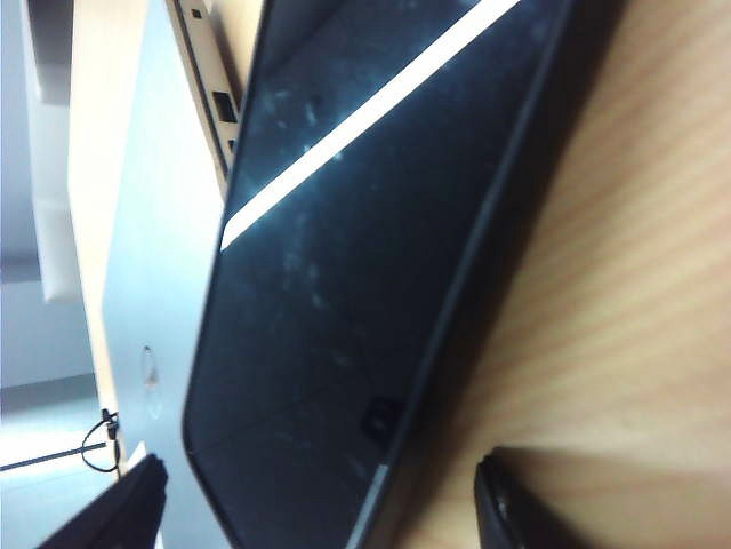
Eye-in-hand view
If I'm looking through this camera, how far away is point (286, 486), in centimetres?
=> about 12.2 cm
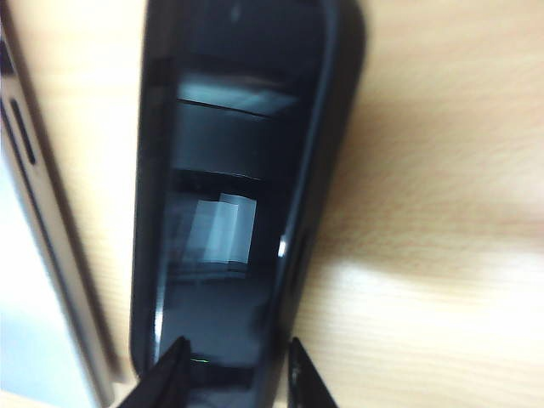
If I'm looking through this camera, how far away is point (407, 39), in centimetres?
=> about 10.3 cm
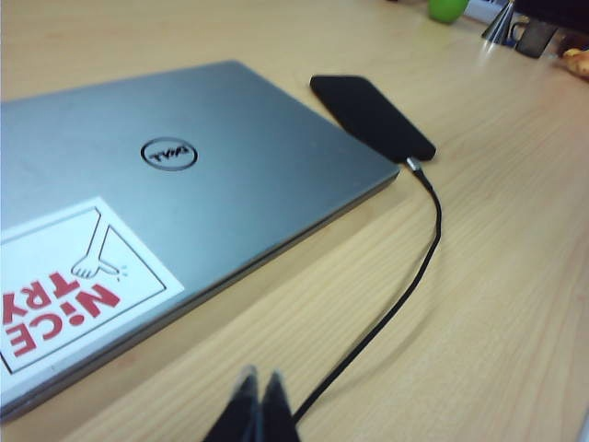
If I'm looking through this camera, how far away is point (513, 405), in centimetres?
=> about 24.2 cm
